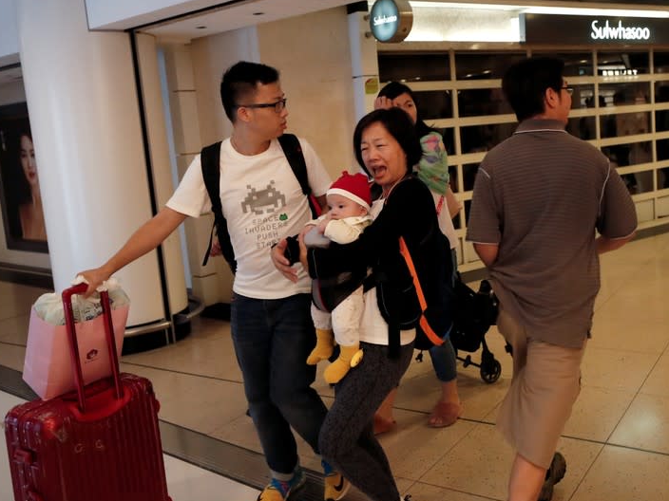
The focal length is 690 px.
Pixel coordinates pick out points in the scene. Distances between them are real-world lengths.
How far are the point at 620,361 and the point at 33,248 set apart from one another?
7493mm

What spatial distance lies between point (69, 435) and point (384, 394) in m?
1.02

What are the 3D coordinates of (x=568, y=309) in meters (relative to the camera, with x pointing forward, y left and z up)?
(2.11, -0.72, -0.18)

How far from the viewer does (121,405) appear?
2.33m

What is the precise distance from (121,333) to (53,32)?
10.7 ft

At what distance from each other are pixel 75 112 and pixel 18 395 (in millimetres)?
1961

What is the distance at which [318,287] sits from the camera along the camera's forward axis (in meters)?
2.20

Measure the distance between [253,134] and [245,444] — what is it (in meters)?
1.73

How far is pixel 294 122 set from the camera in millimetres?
5768

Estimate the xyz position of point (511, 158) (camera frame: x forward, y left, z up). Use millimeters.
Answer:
(2122, -543, 281)

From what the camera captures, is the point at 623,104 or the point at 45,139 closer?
the point at 45,139

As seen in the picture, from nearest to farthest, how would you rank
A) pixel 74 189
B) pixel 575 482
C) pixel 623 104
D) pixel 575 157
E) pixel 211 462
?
pixel 575 157 → pixel 575 482 → pixel 211 462 → pixel 74 189 → pixel 623 104

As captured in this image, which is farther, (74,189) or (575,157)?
(74,189)

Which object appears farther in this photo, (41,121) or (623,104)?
(623,104)

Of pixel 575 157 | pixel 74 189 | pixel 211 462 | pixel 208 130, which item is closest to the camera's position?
pixel 575 157

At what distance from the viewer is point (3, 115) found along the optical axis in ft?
29.0

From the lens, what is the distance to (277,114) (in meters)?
2.47

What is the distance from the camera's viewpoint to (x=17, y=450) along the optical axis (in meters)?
2.24

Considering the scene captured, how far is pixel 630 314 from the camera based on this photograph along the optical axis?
16.9 feet

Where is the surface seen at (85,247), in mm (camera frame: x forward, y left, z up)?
(5013, 1804, 24)

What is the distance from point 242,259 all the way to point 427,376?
196 centimetres

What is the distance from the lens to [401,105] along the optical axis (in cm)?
303

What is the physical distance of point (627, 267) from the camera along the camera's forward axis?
6780mm
